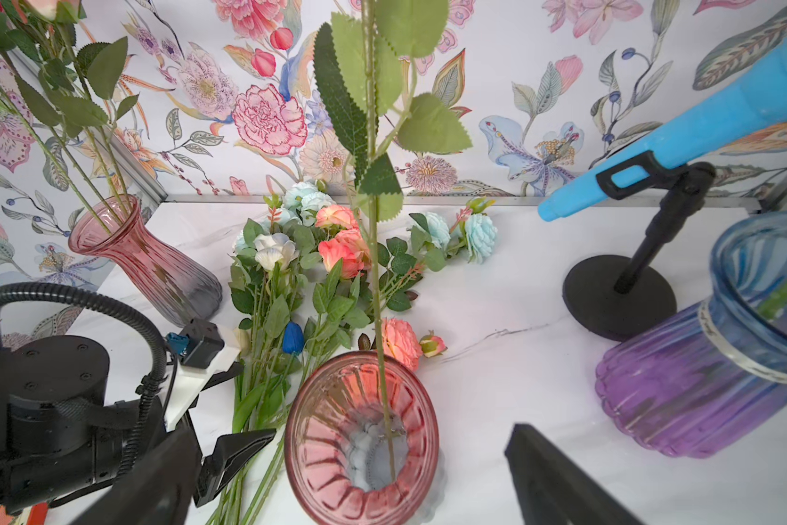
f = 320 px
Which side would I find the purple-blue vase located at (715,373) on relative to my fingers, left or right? I'd say right.
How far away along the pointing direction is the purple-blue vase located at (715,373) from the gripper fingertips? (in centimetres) 11.8 cm from the fingertips.
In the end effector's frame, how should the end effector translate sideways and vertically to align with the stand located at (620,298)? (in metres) The in-plane displacement from the gripper axis to the stand located at (620,298) amounts to 0.329 m to the right and 0.113 m down.
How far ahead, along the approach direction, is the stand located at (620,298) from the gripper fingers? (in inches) 10.7 in.
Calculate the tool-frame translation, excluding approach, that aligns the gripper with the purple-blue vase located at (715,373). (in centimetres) It's 27.0 cm to the right and 8.1 cm down.
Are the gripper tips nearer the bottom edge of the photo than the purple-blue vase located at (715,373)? Yes.
